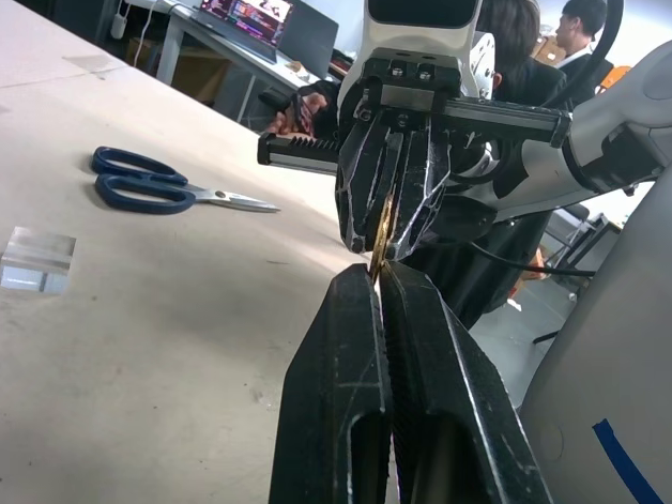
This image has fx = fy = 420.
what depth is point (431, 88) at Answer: It's 15.9 centimeters away.
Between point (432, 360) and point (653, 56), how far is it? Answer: approx 28.3 centimeters
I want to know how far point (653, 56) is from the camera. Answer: Estimated at 24.5 centimeters.
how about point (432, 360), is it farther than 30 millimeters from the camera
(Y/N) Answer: Y
